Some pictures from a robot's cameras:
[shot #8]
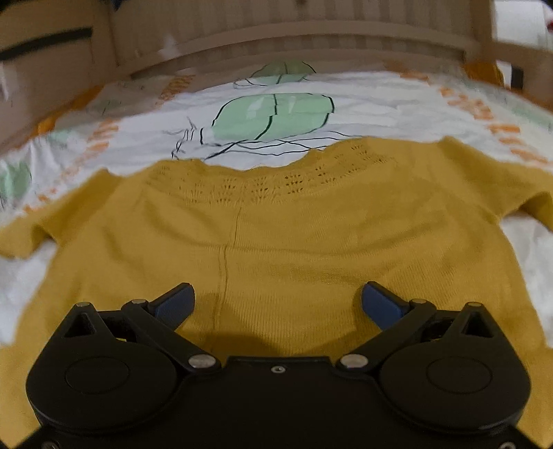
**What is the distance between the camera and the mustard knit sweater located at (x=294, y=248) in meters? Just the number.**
0.167

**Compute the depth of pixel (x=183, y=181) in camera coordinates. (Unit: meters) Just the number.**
0.272

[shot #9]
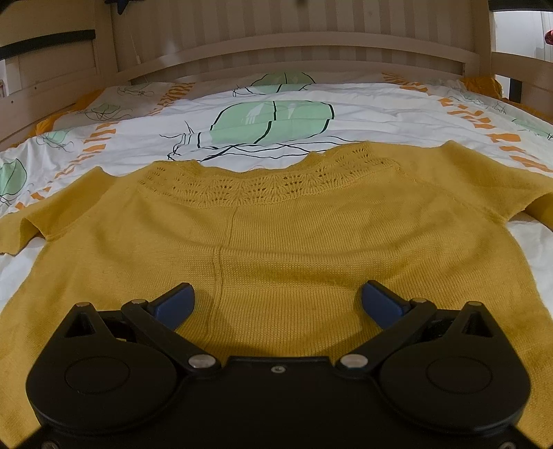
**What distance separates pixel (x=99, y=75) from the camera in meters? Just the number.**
0.923

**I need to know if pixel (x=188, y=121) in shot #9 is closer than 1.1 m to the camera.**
Yes.

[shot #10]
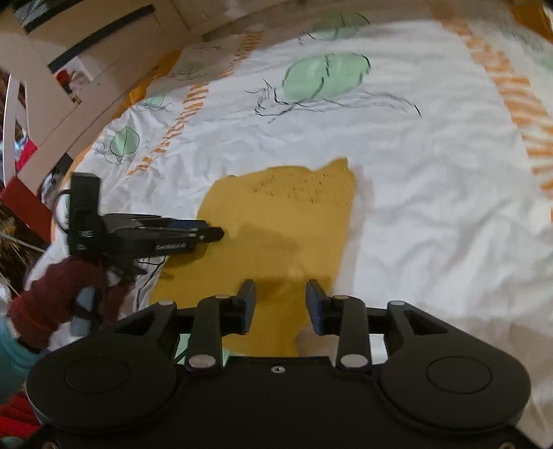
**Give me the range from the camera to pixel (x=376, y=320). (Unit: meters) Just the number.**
0.089

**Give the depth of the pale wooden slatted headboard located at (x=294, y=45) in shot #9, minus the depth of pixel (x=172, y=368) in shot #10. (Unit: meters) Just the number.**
0.889

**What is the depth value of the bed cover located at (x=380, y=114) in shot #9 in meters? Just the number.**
0.395

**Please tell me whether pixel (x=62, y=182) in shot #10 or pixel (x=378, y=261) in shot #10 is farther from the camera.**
pixel (x=62, y=182) in shot #10

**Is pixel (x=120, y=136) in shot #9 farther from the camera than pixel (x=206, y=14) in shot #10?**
No.

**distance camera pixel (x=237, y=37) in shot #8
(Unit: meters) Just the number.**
0.932

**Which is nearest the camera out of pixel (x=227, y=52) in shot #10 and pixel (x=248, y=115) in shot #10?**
pixel (x=248, y=115) in shot #10

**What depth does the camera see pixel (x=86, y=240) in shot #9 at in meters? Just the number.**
0.190

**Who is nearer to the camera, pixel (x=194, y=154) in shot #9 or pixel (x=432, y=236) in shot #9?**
pixel (x=432, y=236) in shot #9

